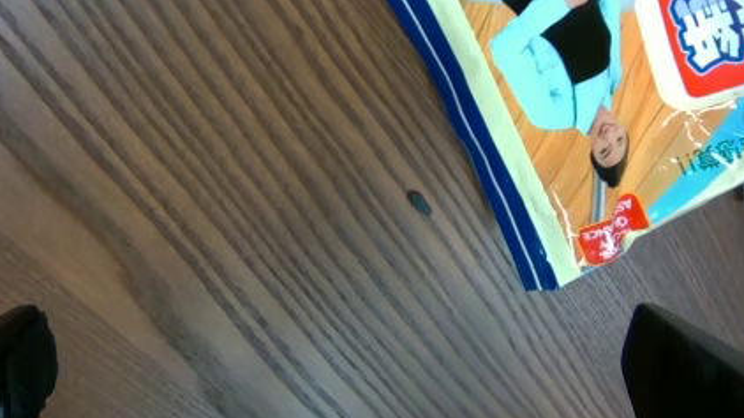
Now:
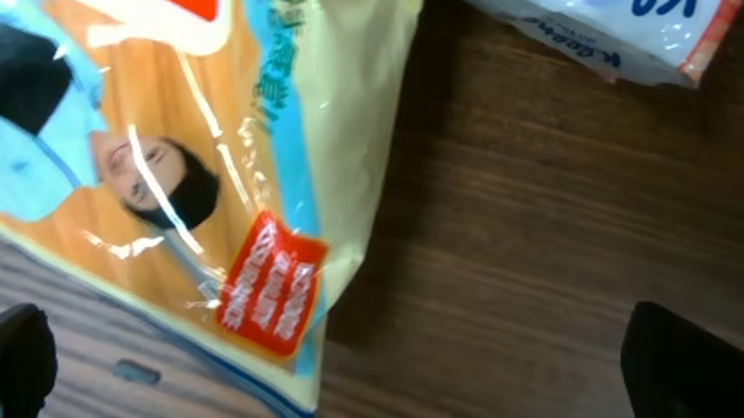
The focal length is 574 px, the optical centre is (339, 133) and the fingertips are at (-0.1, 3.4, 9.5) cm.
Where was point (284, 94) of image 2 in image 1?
[711, 166]
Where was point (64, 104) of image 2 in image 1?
[597, 78]
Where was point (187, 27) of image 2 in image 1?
[674, 87]
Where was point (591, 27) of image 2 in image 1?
out of view
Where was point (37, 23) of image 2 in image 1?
[612, 19]
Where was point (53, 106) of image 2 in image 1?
[591, 75]
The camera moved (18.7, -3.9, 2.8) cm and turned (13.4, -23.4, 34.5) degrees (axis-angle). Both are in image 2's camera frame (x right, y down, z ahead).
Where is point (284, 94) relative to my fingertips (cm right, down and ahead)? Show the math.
Same point in image 1: (711, 166)
Lens distortion: small
With the camera's turn undone = (711, 166) rotated by (-13.4, 23.4, -34.5) degrees = (1142, -72)
Shift in x = 1142 - 284 = 858 px
Pixels from centre = 1142 - 339 = 803 px
Depth = (focal length * move right - pixels from centre * move ahead) / shift = (574 * 18.7 - 803 * 2.8) / 858 = (10733.8 - 2248.4) / 858 = 8485.4 / 858 = 9.9 cm
Right of the camera = (x - centre x) * depth / focal length = (284 - 339) * 9.9 / 574 = -0.9 cm
Down from the camera = (y - centre y) * depth / focal length = (94 - 133) * 9.9 / 574 = -0.7 cm
From the fingertips = (right, down, depth) - fingertips = (-0.9, -0.7, 9.9) - (-0.1, 3.4, 9.5) = (-0.8, -4.1, 0.4) cm
Would closing now pinch that exact spot? no
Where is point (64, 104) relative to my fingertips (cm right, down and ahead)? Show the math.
Same point in image 1: (597, 78)
Lens distortion: small
With the camera's turn undone = (597, 78) rotated by (-13.4, 23.4, -34.5) degrees = (866, -47)
Shift in x = 866 - 64 = 802 px
Pixels from centre = 866 - 339 = 527 px
Depth = (focal length * move right - pixels from centre * move ahead) / shift = (574 * 18.7 - 527 * 2.8) / 802 = (10733.8 - 1475.6) / 802 = 9258.2 / 802 = 11.5 cm
Right of the camera = (x - centre x) * depth / focal length = (64 - 339) * 11.5 / 574 = -5.5 cm
Down from the camera = (y - centre y) * depth / focal length = (104 - 133) * 11.5 / 574 = -0.6 cm
From the fingertips = (right, down, depth) - fingertips = (-5.5, -0.6, 11.5) - (-0.1, 3.4, 9.5) = (-5.4, -4.0, 2.0) cm
Would closing now pinch that exact spot? no
